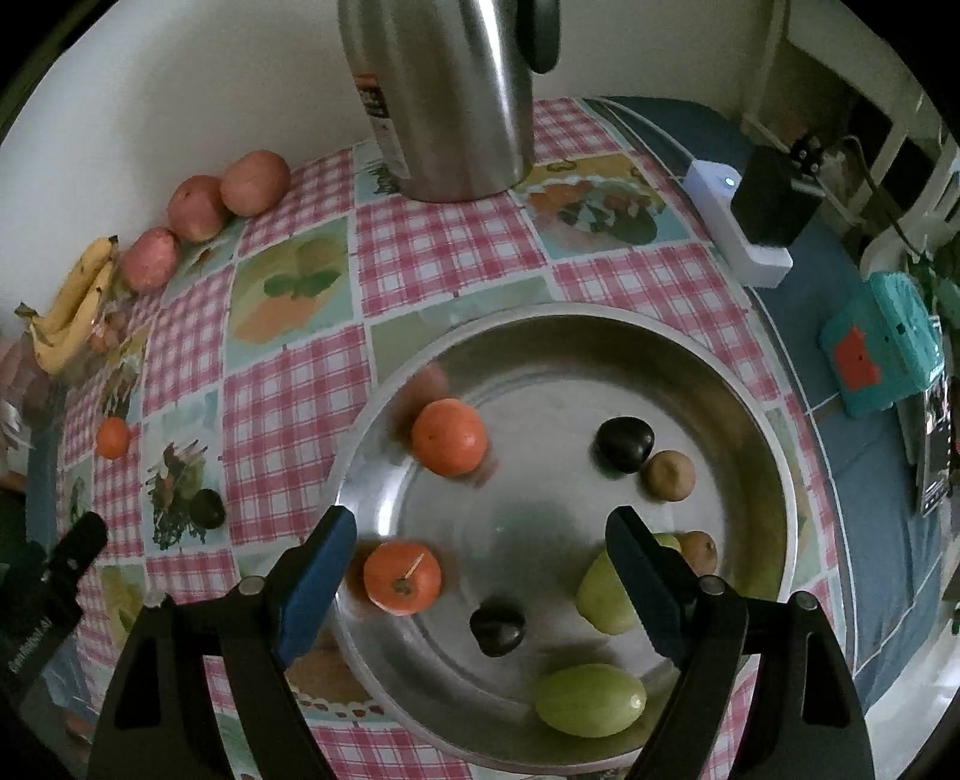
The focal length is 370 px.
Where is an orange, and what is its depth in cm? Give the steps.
Location: (449, 446)
Edge pixels: (415, 419), (487, 458)
Size in the image = √((487 - 415)² + (458 - 419)²) = 82 px
Real size ≈ 3.8 cm
Depth = focal length × real size / size in the image = 370 × 3.8 / 82 = 17.1 cm
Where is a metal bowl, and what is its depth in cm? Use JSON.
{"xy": [540, 515], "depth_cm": 17.5}
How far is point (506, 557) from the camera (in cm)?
17.1
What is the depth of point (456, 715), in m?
0.131
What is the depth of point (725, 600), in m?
0.060
